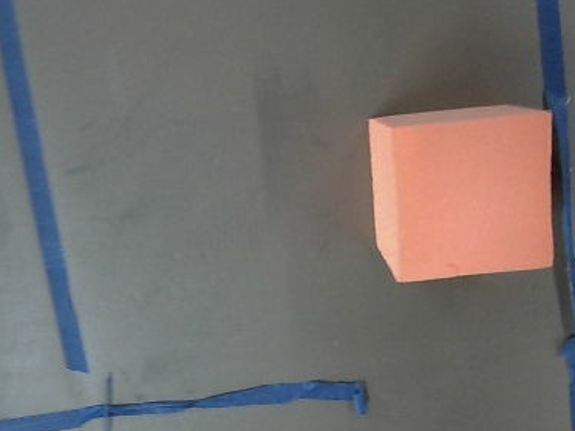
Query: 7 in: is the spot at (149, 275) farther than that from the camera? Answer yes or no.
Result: Yes
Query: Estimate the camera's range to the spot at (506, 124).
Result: About 10.4 in
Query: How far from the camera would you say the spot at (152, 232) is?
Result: About 13.1 in
